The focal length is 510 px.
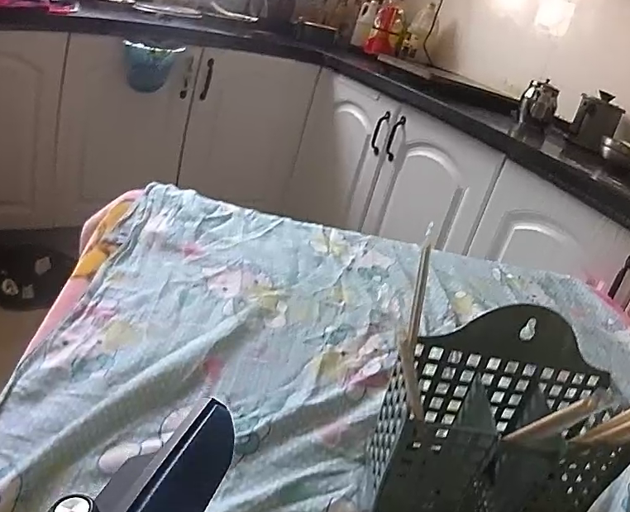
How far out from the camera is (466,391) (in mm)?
348

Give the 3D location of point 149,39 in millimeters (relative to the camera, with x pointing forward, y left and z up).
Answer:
(1297, 493, 596)

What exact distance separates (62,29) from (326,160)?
0.911 m

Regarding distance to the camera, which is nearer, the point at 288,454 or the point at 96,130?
the point at 288,454

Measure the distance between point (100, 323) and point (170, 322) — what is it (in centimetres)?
7.0

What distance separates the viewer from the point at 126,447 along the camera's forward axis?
13.26 inches

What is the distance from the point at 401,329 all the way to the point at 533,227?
1.792 ft

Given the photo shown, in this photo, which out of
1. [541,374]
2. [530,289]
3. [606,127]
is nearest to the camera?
[541,374]

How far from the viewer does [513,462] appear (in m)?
0.295

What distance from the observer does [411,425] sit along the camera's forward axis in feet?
0.925

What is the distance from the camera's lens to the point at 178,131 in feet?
4.899

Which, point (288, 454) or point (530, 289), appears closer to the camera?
point (288, 454)

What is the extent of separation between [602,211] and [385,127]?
68.1 cm

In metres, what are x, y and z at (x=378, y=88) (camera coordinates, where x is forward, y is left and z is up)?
(1.360, -0.162, 0.464)

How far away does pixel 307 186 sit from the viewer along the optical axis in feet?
5.562

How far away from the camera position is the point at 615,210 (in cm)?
78.0

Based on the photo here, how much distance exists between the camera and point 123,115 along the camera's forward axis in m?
1.380

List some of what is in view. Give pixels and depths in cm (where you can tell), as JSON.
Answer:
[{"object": "dark green mesh utensil basket", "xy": [492, 452]}, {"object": "cartoon-print cloth", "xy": [269, 320], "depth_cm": 51.5}]
